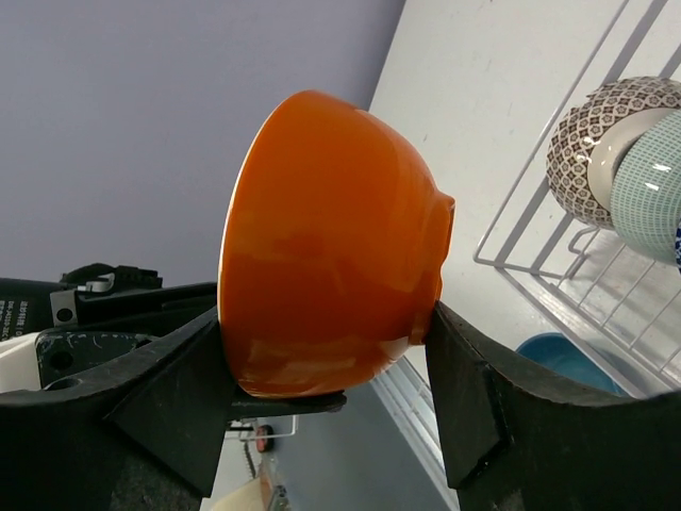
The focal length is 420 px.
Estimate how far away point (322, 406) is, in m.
0.162
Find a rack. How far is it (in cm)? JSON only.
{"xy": [611, 298], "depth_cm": 39.0}
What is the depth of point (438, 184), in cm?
62.9
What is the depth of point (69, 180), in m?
0.747
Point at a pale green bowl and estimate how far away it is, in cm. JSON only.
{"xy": [646, 186], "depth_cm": 25.3}
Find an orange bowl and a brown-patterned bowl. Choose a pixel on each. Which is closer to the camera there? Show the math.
Orange bowl: pixel (338, 223), depth ≈ 11.5 cm
Brown-patterned bowl: pixel (576, 176), depth ≈ 30.4 cm
Depths: 11.5 < 30.4
Answer: orange bowl
